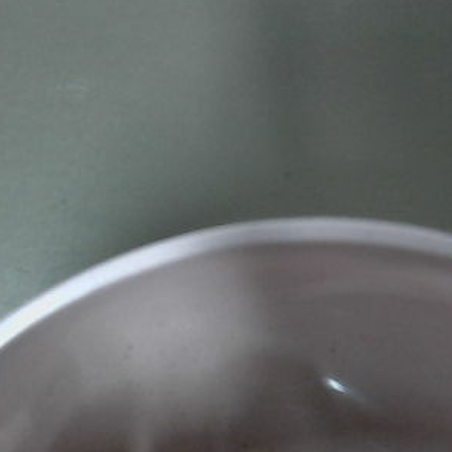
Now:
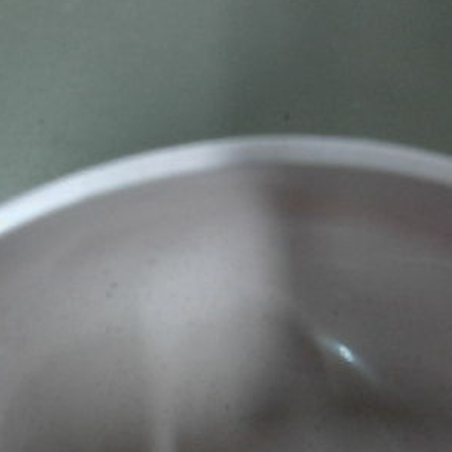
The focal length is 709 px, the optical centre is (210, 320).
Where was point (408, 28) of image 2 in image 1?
[388, 84]
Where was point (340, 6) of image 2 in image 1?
[324, 71]
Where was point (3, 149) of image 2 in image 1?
[29, 230]
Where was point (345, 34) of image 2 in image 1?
[331, 96]
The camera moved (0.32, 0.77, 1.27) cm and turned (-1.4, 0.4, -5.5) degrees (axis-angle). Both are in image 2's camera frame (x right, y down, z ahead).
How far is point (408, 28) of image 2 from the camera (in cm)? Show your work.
Match in image 1: (388, 84)
Lens distortion: small
Without the rotation = (388, 84) rotated by (1.4, -0.4, 5.5) degrees = (407, 83)
Shift in y = 83 − 28 = 55 px
Pixels from centre = 83 − 320 = -237 px
Depth = (focal length × move down − pixels from centre × move ahead) ÷ shift = (709 × 0.77 − (-237) × 1.27) ÷ 55 = (545.93 − (-300.99)) ÷ 55 = 846.92 ÷ 55 = 15.4 cm
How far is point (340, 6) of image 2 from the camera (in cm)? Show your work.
Match in image 1: (324, 71)
Lens distortion: small
Without the rotation = (324, 71) rotated by (1.4, -0.4, 5.5) degrees = (344, 64)
Shift in y = 64 − 6 = 58 px
Pixels from centre = 64 − 320 = -256 px
Depth = (focal length × move down − pixels from centre × move ahead) ÷ shift = (709 × 0.77 − (-256) × 1.27) ÷ 58 = (545.93 − (-325.12)) ÷ 58 = 871.05 ÷ 58 = 15.0 cm
